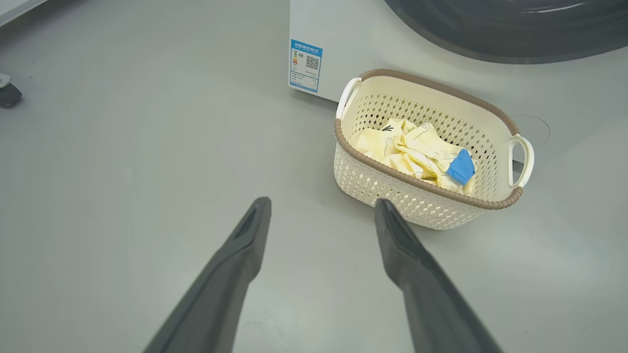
The white washing machine at (345, 31) and the basket at (400, 196) sit about 30 cm from each other.
From the lens, the white washing machine at (345, 31) is about 46 cm away.
Of the blue-white label at (305, 65) and the point at (326, 29), the one nearer the lens is the point at (326, 29).
From the lens, the basket at (400, 196) is about 40 cm away.
The point at (468, 55) appears at a camera distance of 38 cm.
The straight-line distance between the blue-white label at (305, 65) and the point at (497, 312) is 56 cm.
The estimated depth of the point at (497, 312) from the camera is 42 cm.
